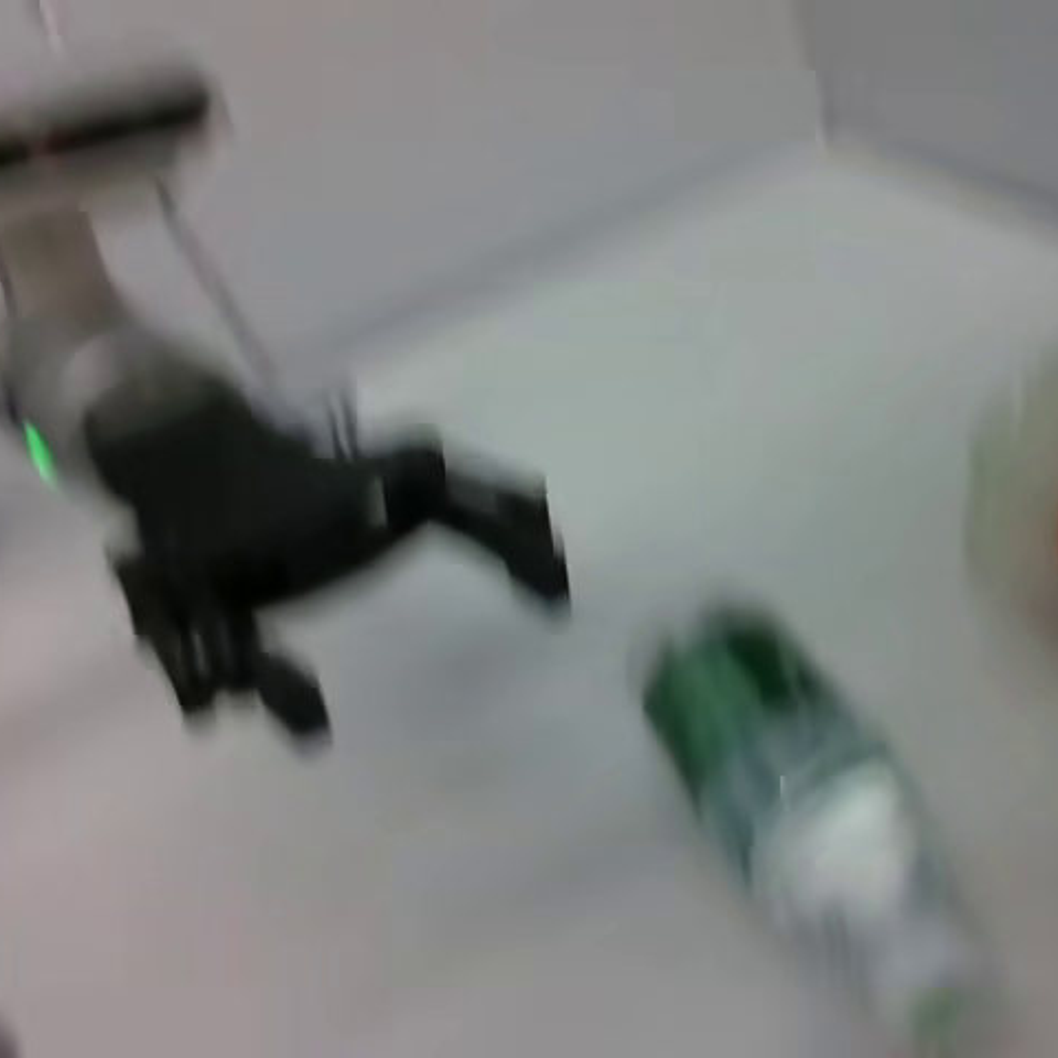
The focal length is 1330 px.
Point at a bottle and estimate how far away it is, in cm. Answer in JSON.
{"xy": [803, 799], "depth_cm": 37.6}
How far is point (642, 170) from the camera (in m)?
0.873
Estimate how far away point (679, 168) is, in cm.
88.4
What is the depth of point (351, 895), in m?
0.488
